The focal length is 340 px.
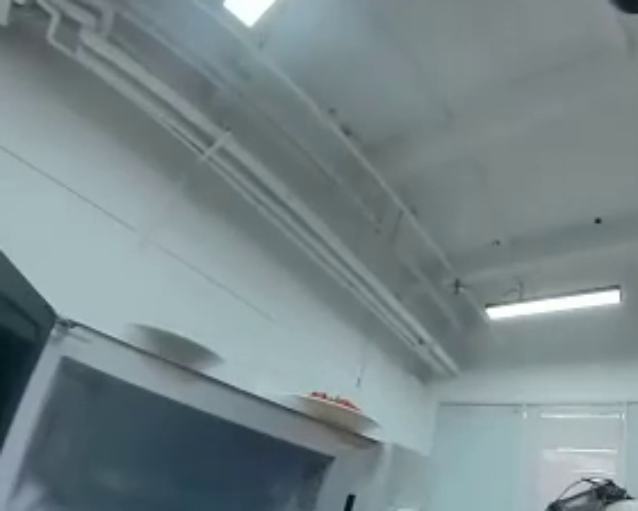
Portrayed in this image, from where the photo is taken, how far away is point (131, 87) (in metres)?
2.126

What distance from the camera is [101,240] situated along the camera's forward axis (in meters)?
2.091

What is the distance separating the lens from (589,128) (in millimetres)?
2429

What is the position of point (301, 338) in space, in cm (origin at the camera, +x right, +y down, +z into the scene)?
(-15.1, 72.7, 298.5)

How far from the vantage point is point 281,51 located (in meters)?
2.710

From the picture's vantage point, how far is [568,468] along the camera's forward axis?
250.6 centimetres

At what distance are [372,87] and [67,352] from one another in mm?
3045

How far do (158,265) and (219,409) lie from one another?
7.496 ft

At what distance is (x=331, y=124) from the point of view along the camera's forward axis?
2.340 metres

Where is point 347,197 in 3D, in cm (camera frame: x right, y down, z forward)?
(26.2, -54.4, 331.5)

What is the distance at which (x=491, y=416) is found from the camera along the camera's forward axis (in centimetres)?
336.1

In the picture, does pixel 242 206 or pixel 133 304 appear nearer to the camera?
pixel 133 304

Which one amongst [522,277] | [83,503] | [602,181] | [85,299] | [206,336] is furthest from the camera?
[522,277]

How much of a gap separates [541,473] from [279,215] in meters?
3.490

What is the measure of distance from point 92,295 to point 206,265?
0.867 m

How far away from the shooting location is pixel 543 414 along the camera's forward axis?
3.031 m

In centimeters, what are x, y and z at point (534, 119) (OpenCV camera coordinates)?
(157.4, -109.3, 243.3)

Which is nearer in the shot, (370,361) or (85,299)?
(85,299)

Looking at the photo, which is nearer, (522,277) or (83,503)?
(83,503)

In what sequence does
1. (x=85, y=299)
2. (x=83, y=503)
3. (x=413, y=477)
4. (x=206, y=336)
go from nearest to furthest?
1. (x=413, y=477)
2. (x=83, y=503)
3. (x=85, y=299)
4. (x=206, y=336)

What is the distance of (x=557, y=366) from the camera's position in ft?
10.784

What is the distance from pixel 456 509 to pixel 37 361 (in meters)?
4.030

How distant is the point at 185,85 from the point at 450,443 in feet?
14.206
